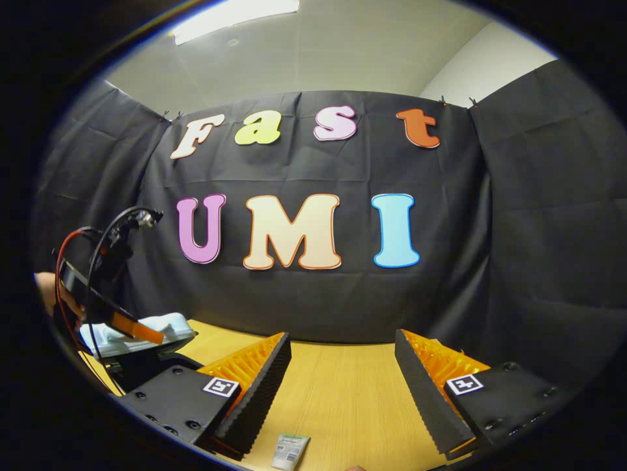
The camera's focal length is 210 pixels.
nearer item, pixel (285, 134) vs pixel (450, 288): pixel (450, 288)
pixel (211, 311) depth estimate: 0.791 m
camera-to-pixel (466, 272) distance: 0.689 m
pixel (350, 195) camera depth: 0.778 m
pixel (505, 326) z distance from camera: 0.513 m
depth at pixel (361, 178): 0.780 m
